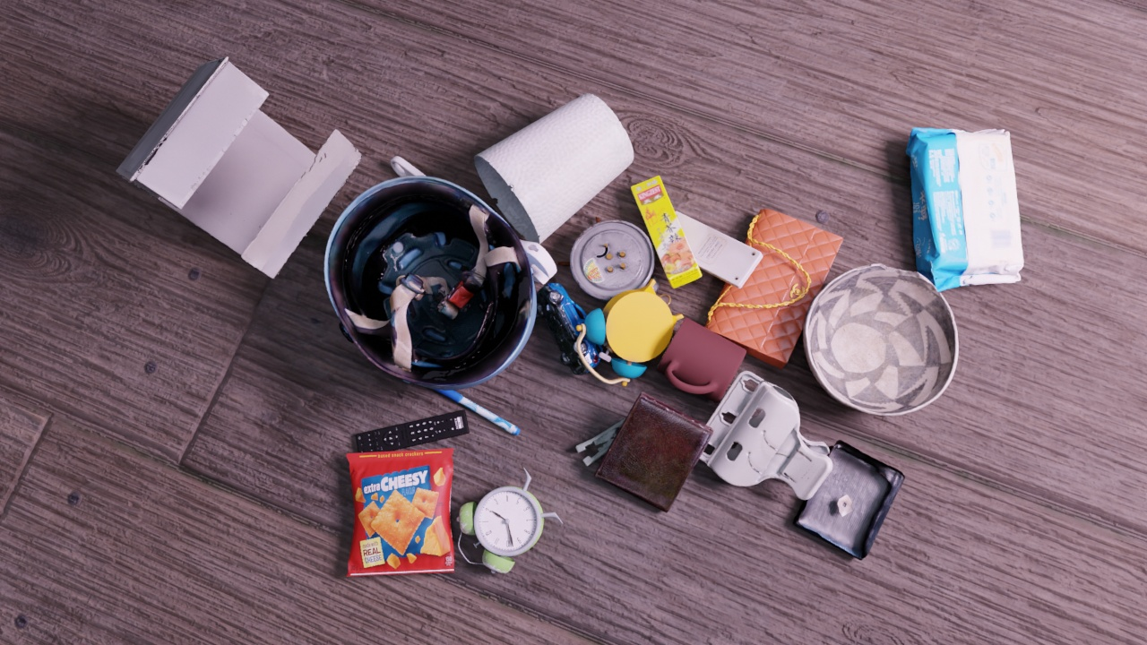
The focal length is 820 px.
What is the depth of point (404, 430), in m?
1.016
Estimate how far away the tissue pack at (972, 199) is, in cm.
101.0
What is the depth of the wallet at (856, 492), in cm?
96.6
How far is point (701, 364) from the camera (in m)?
0.936
